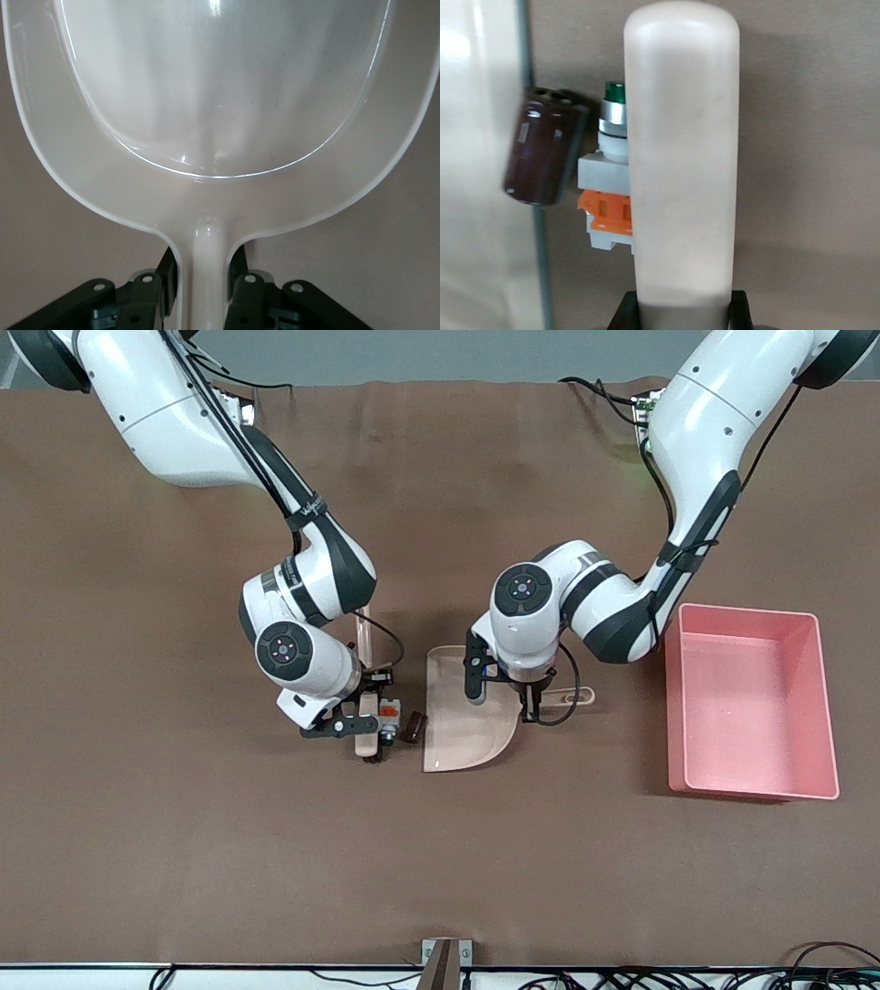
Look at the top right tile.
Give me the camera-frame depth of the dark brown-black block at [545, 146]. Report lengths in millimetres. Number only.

154

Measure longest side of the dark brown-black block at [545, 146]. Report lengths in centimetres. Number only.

5.3

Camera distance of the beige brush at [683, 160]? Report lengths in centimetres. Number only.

12.0

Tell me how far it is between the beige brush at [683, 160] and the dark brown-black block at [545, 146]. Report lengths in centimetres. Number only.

7.2

